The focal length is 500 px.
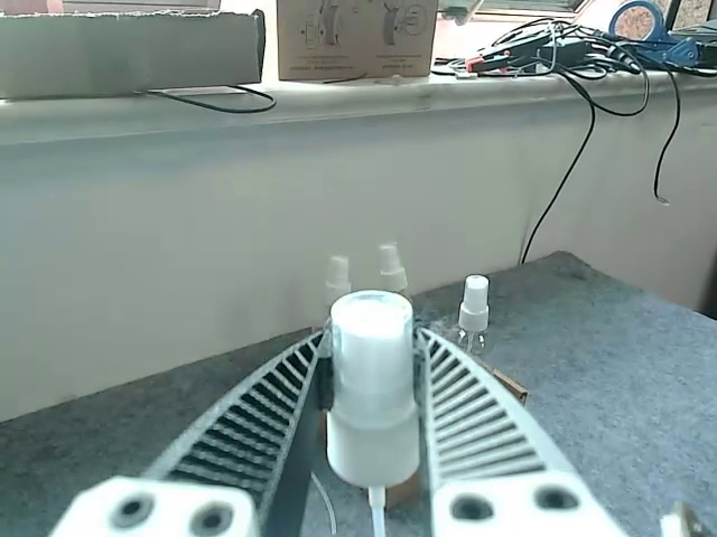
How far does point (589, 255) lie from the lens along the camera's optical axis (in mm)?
832

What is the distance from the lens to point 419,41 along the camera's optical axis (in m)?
0.551

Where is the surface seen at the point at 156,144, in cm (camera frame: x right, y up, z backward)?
(-17.2, 10.5, -43.4)

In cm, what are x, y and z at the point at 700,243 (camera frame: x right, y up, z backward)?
(68.6, 4.9, -101.5)

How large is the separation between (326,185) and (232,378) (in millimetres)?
222

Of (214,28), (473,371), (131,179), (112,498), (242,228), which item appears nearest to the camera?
(112,498)

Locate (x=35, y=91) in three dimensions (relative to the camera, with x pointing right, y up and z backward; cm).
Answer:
(-22.4, 12.3, -35.2)

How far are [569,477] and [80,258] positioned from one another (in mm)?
451

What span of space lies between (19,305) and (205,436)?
1.369ft

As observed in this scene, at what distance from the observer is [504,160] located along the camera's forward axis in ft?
2.146

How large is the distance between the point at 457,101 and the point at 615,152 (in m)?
0.361

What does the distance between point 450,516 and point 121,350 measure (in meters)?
0.478

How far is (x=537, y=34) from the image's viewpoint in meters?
0.628

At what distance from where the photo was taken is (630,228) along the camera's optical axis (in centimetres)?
86.4

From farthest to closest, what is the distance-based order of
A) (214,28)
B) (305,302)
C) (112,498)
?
(305,302) > (214,28) > (112,498)

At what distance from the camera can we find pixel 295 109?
0.455m

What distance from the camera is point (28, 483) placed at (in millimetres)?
391

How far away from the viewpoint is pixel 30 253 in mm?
416

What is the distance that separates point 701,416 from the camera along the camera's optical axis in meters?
0.453

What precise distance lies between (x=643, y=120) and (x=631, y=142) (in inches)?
1.45

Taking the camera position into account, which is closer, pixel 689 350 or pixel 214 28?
pixel 214 28

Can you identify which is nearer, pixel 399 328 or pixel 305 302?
pixel 399 328

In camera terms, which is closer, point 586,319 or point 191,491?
point 191,491
